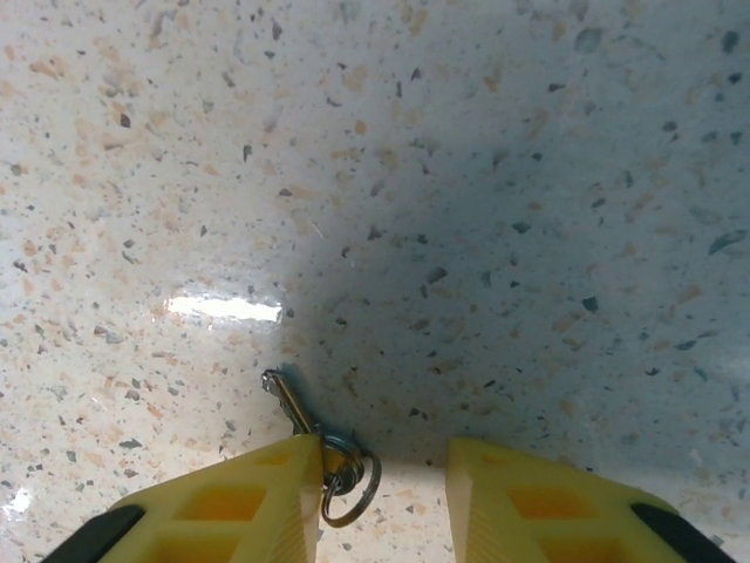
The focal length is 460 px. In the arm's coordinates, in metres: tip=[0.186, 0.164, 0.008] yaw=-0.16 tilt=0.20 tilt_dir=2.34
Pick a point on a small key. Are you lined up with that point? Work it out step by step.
Small key: pixel (292, 405)
Where the gripper would land: (384, 452)
Offset right in the picture ~ -0.018 m
Offset up in the picture ~ 0.012 m
Picture right, in the arm's axes = (cos(yaw), sin(yaw)) = (cos(-0.16), sin(-0.16)) = (0.987, -0.159)
Picture up, in the arm's axes = (-sin(yaw), cos(yaw)) = (0.159, 0.987)
Move = offset right * picture right + offset up * picture up = -0.018 * (0.987, -0.159) + 0.012 * (0.159, 0.987) = (-0.016, 0.015) m
Target = tip + move = (0.186, 0.164) + (-0.016, 0.015) = (0.170, 0.179) m
Distance to move = sqrt((-0.016)**2 + 0.015**2) = 0.022 m
Lined up (within 0.02 m)? 0.022 >= 0.02, so no
